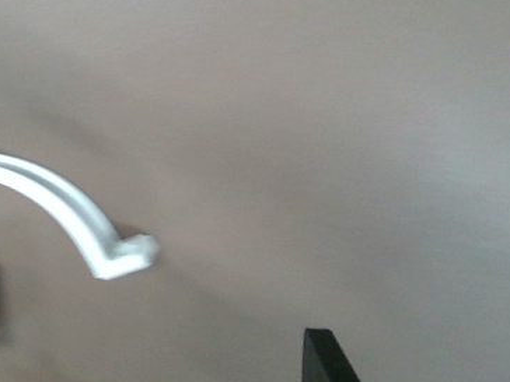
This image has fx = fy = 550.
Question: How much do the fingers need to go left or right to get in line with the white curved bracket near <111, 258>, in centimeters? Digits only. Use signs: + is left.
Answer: 2.2

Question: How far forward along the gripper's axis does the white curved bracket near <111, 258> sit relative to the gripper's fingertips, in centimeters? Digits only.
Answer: 10.7

